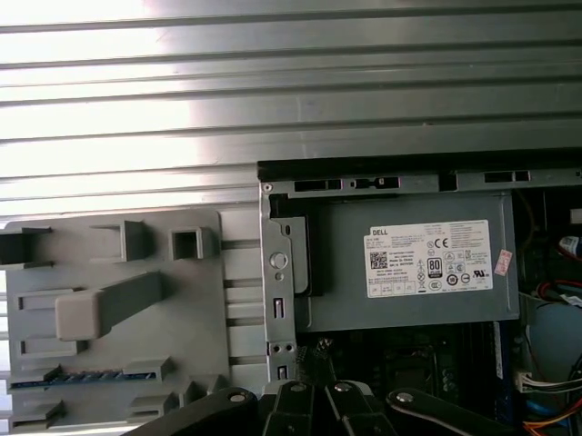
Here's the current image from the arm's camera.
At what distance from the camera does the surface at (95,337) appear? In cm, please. 22.5 cm.
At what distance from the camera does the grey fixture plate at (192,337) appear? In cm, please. 36.3 cm.
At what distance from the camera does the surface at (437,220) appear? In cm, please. 21.8 cm.
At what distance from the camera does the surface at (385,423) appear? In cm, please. 8.8 cm.
